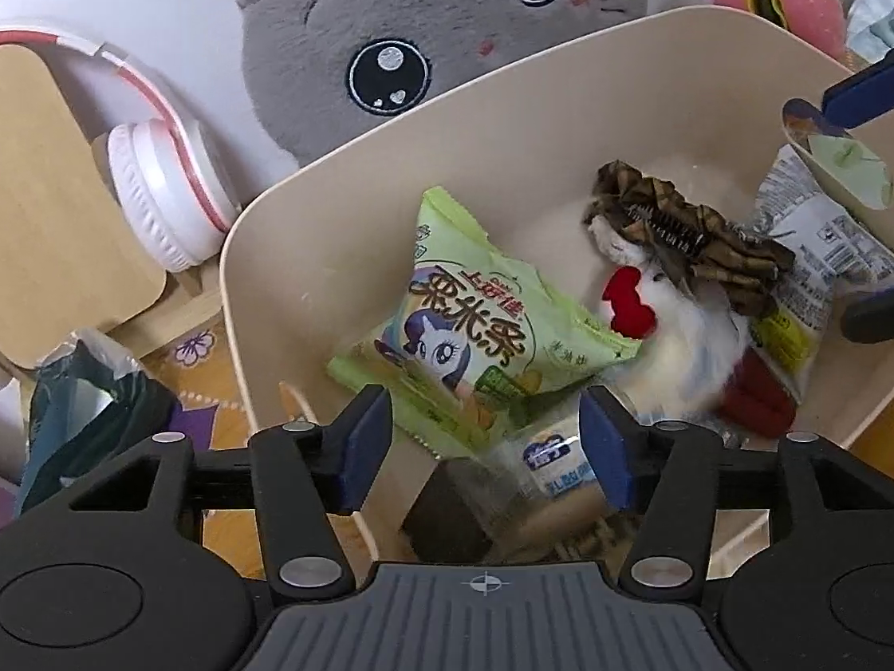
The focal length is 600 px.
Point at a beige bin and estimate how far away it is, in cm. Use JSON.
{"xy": [681, 92], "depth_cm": 32.2}
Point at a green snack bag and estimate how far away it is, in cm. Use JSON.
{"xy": [473, 352], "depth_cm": 24.4}
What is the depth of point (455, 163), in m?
0.29
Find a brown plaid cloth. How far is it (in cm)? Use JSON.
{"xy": [690, 240], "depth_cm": 26.5}
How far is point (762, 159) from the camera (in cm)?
32.5
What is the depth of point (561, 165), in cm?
32.5
